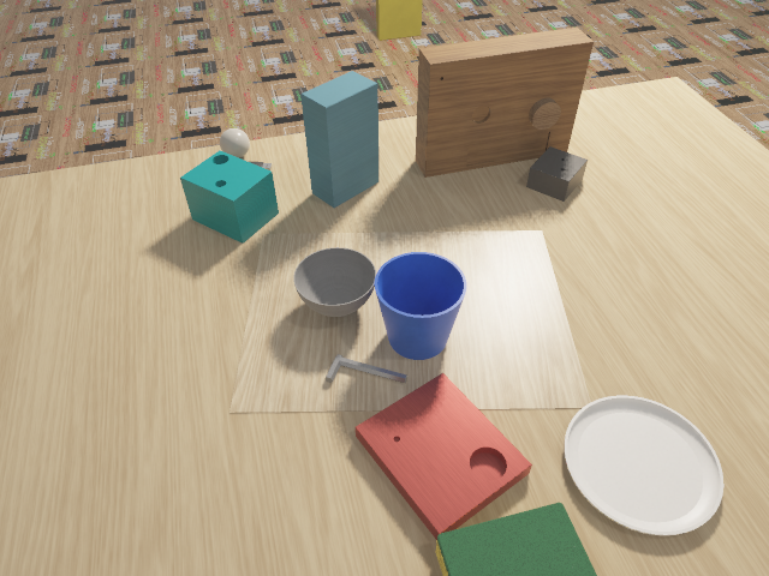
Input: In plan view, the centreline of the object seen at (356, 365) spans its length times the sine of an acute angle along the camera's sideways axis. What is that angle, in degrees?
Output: 71
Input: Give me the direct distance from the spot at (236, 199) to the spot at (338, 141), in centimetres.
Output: 14.4
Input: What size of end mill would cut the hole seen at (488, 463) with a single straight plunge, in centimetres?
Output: 3.3
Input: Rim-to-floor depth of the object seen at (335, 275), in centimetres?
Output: 4.5
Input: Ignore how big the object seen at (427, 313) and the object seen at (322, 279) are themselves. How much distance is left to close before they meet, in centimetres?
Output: 1.6
